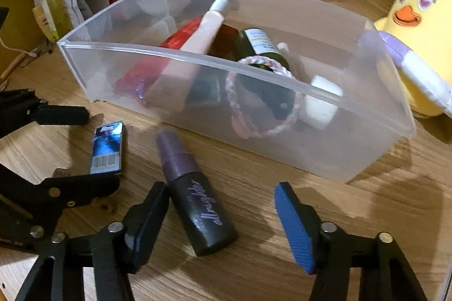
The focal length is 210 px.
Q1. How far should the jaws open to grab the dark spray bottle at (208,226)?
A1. 0.023 metres or so.

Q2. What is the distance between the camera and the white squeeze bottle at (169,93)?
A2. 0.130 metres.

